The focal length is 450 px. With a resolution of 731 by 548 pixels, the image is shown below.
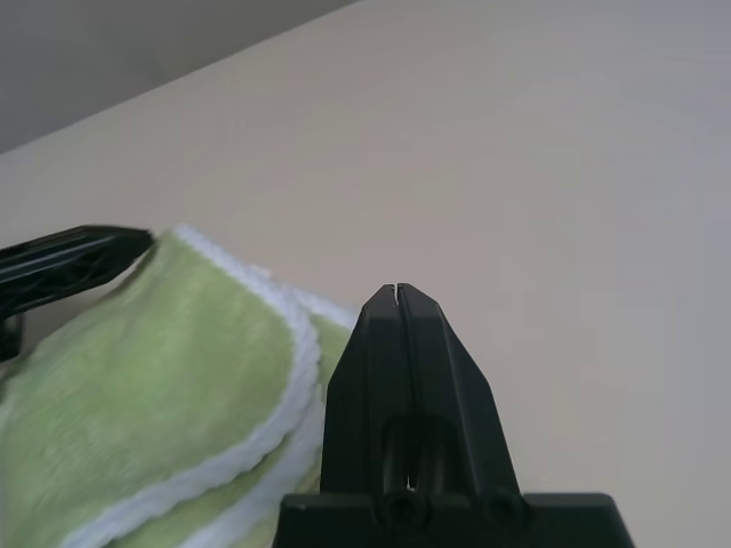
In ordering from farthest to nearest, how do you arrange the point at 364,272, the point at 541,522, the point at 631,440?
the point at 364,272 > the point at 631,440 > the point at 541,522

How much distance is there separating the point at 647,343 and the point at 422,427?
16.5cm

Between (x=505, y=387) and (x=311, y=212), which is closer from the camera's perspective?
(x=505, y=387)

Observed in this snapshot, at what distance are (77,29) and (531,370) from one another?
1.973 ft

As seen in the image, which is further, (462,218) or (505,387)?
(462,218)

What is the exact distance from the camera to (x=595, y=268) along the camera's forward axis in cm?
23.3

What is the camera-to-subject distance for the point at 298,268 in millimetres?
276

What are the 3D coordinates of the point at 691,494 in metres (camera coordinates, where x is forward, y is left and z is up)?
(0.151, -0.114, -0.075)

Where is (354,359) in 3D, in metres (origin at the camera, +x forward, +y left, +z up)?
(0.096, 0.001, -0.018)

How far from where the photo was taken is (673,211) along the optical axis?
0.825 ft

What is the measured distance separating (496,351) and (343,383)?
0.447 ft

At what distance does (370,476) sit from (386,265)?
0.650 feet

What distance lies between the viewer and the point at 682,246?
233 mm

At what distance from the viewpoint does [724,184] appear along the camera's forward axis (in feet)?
0.839

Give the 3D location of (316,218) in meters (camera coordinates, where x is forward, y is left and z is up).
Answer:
(0.316, 0.029, 0.039)

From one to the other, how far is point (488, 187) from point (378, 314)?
0.226m

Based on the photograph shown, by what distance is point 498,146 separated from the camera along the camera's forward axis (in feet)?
1.100

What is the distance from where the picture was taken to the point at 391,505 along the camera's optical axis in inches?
2.43

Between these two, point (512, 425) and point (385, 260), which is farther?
point (385, 260)

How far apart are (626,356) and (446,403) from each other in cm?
15.2

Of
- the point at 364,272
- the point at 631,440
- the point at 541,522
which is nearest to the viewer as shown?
the point at 541,522

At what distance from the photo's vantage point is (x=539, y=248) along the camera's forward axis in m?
0.252

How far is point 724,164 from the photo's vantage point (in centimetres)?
26.7
